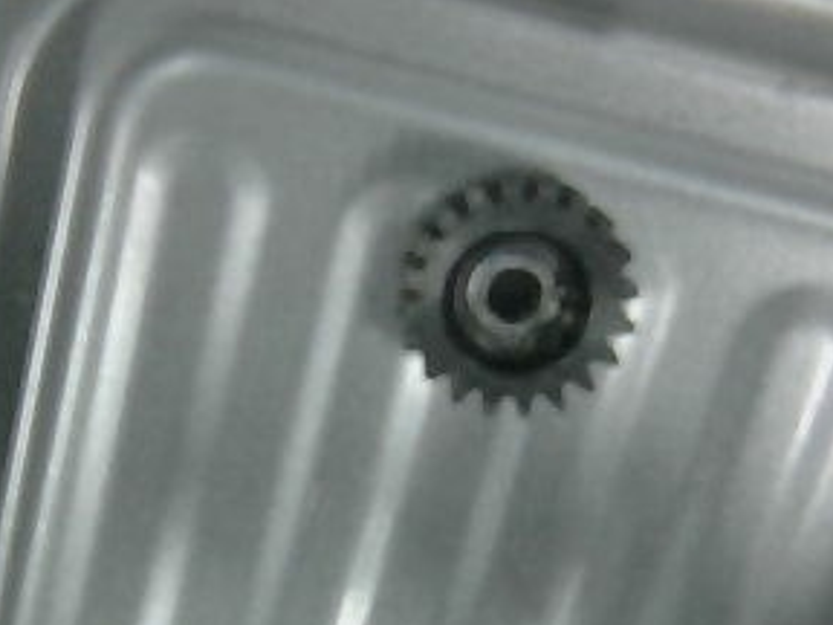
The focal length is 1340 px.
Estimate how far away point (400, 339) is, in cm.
12.9
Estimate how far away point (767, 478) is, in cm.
13.1
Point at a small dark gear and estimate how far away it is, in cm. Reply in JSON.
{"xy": [519, 290], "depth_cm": 12.1}
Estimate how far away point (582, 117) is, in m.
0.122
